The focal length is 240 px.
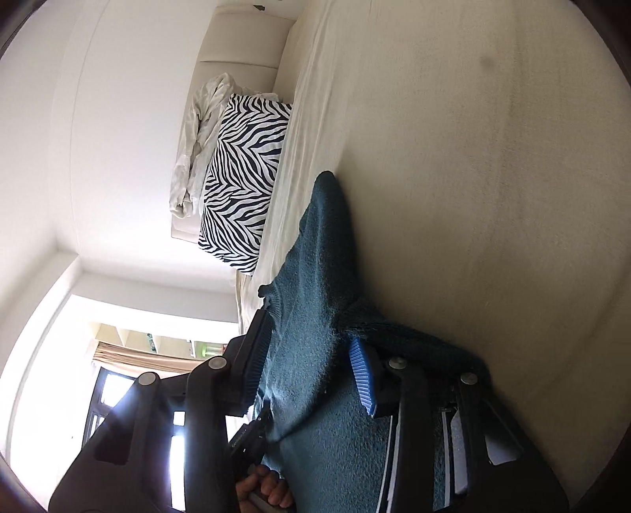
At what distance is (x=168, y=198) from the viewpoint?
174.8 cm

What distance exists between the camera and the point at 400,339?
0.08 m

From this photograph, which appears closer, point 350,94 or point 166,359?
point 350,94

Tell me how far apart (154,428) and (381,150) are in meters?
0.17

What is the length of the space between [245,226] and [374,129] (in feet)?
2.13

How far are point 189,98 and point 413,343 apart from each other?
1924 millimetres

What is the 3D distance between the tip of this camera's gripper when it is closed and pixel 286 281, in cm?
17.0

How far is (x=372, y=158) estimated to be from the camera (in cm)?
14.4

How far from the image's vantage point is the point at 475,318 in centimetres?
6.4

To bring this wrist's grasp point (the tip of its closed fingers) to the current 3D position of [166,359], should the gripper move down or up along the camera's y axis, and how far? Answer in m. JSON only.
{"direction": "down", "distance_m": 1.123}

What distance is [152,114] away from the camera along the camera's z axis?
4.482 feet

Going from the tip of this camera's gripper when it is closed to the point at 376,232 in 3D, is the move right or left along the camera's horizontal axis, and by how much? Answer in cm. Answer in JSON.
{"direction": "right", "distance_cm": 3.6}

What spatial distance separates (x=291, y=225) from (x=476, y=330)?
1.002ft

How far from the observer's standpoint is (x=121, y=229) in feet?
5.79

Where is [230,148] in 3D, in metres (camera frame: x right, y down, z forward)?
(-0.244, -0.320, 0.672)

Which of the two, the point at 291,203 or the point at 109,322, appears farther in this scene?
the point at 109,322

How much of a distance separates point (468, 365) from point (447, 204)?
0.06m

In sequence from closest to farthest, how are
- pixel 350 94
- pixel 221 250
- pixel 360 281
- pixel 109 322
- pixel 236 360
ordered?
1. pixel 236 360
2. pixel 360 281
3. pixel 350 94
4. pixel 221 250
5. pixel 109 322

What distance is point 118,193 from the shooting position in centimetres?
159.7

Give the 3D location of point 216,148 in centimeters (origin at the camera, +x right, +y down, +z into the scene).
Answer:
(-30.6, -34.5, 70.9)

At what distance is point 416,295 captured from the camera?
9.5 centimetres

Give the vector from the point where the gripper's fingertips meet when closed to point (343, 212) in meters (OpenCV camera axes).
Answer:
(0.023, -0.065, 0.043)

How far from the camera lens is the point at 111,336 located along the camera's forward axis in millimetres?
1986

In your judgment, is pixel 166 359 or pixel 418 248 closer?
pixel 418 248

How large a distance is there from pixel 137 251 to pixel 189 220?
0.77 meters

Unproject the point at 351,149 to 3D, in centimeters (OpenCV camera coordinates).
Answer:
(3.2, -8.0, 17.5)

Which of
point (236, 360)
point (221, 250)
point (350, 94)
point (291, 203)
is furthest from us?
point (221, 250)
